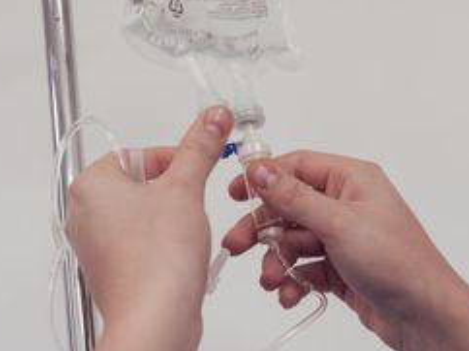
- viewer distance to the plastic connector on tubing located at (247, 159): 0.715 m.
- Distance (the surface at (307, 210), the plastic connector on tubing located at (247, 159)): 0.048 m.
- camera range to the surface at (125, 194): 0.652 m.
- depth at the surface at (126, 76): 0.883 m.
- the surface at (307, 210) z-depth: 0.703 m.
